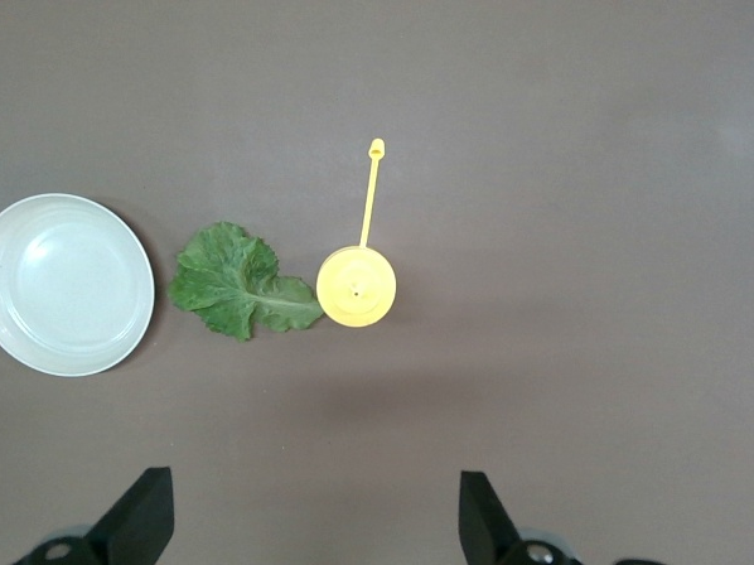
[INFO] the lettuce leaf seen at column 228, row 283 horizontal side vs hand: left
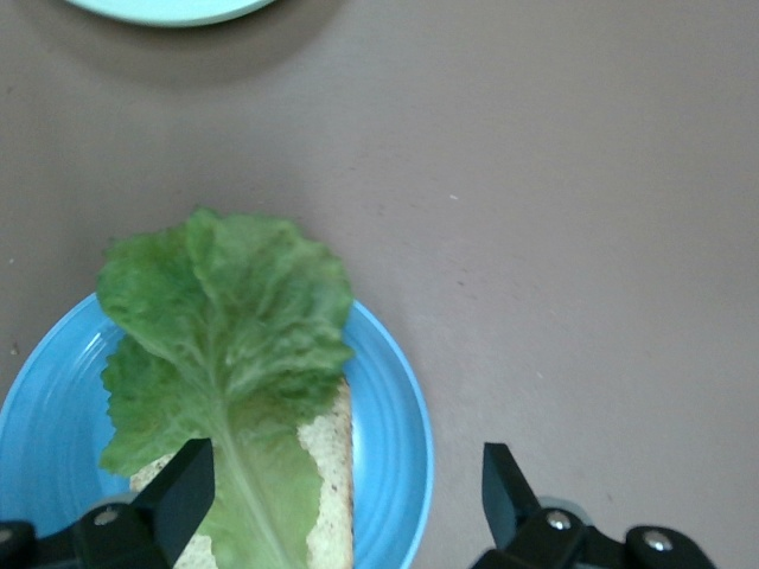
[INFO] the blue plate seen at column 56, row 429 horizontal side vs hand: left
